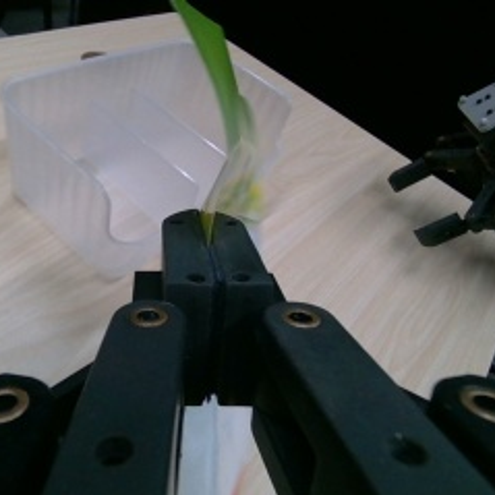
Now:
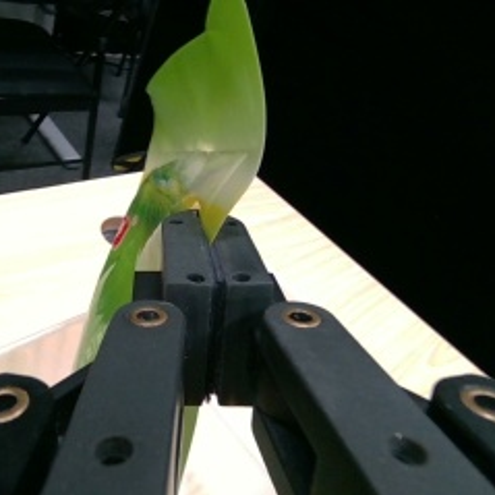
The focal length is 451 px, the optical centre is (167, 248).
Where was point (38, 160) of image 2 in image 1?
hidden
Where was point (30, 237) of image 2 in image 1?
[28, 65]
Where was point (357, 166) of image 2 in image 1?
[298, 31]
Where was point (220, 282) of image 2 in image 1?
on the gripper
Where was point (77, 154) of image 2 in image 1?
hidden
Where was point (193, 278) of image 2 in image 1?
on the gripper
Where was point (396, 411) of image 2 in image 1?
on the gripper
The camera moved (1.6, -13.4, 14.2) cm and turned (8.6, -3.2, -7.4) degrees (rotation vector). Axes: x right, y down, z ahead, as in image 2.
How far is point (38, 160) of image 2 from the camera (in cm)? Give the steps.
Same point in image 1: hidden, so can't triangulate
Depth ≈ 148.5 cm
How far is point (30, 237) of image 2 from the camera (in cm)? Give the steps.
Same point in image 1: (28, 65)
Lens distortion: small
Without the rotation = (28, 65) rotated by (-8.6, 3.2, 7.4) degrees = (80, 128)
Disparity in y = 128 - 237 = -109 px
Pixels from centre = 128 - 248 = -120 px
Depth = (focal length * move down - pixels from centre * move ahead) / disparity = (451 * (-13.4) - (-120) * 14.2) / (-109) = (-6043.4 - (-1704)) / (-109) = -4339.4 / (-109) = 39.8 cm
